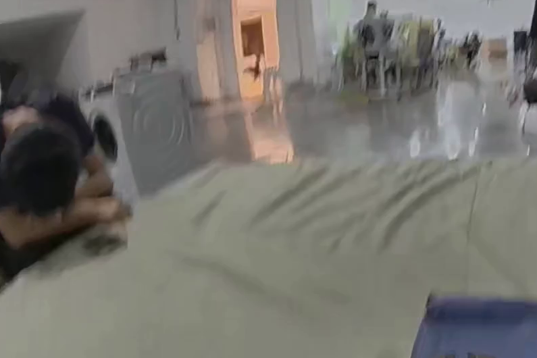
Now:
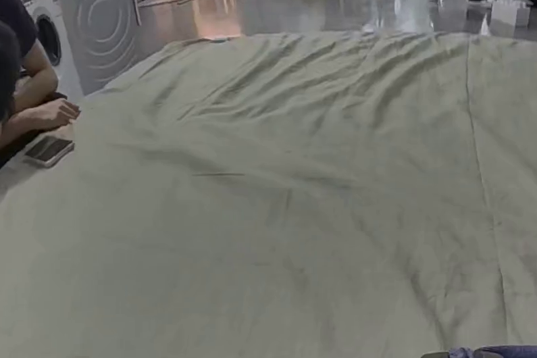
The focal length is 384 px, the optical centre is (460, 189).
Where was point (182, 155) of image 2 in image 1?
[218, 265]
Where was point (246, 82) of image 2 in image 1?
[279, 203]
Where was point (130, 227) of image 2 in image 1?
[170, 320]
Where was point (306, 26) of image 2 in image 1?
[352, 139]
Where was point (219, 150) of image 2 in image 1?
[250, 264]
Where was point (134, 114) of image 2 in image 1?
[181, 224]
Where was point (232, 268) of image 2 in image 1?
out of view
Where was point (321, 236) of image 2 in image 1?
[323, 341]
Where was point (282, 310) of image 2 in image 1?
out of view
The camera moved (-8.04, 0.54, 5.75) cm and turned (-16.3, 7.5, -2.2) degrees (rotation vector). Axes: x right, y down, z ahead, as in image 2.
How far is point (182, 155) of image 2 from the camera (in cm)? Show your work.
In image 1: (218, 265)
Lens distortion: too large to triangulate
Depth by eye ~ 43.3 cm
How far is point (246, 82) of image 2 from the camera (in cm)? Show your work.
In image 1: (279, 203)
Lens distortion: too large to triangulate
Depth by eye ~ 62.9 cm
